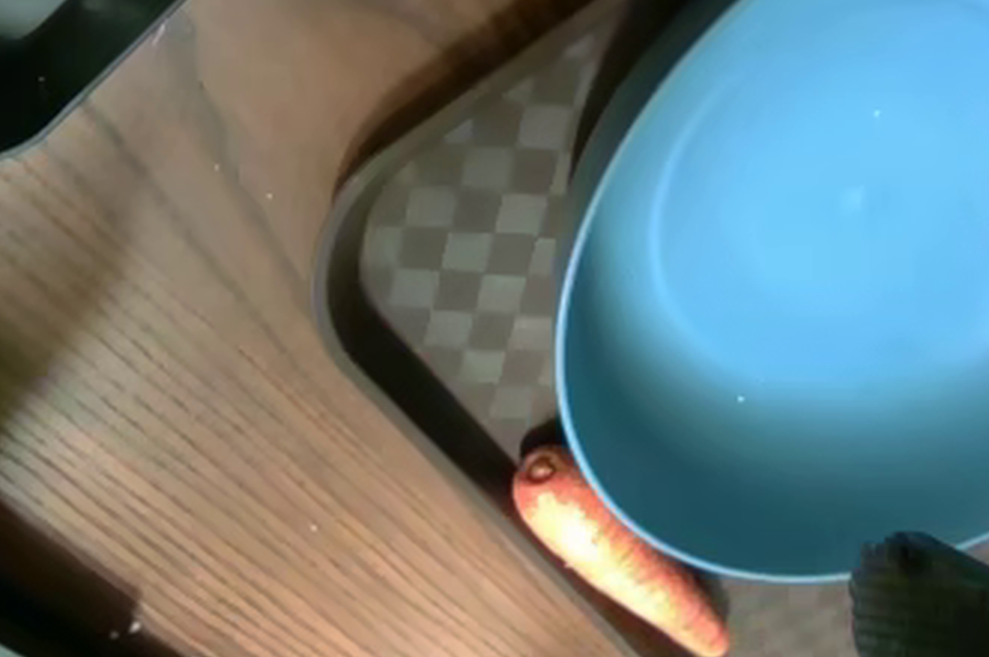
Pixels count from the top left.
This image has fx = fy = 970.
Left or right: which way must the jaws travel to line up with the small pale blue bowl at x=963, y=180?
right
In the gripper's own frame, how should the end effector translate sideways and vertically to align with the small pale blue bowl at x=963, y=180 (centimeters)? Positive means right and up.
(16.1, -3.0)
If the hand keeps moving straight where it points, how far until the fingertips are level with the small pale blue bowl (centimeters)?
18.1
